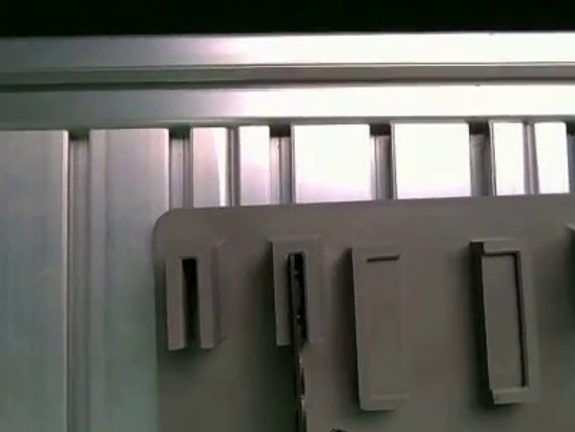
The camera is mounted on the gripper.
Which is at a greater distance from the camera, the spot at pixel (418, 345) or the spot at pixel (262, 9)? Answer in a sentence. The spot at pixel (262, 9) is the farther one.
How far is the spot at pixel (56, 355) from where the picture was taken (mm)? Tell me briefly. 213mm.
How much distance separates the camera from the spot at pixel (122, 246) (mm)? Answer in a sentence. It's roughly 216mm from the lens.
Is it more than 100mm from the camera to the spot at pixel (75, 273)? Yes.
What distance separates the spot at pixel (389, 312) from the camera (mm)? Tell me briefly. Around 204mm.
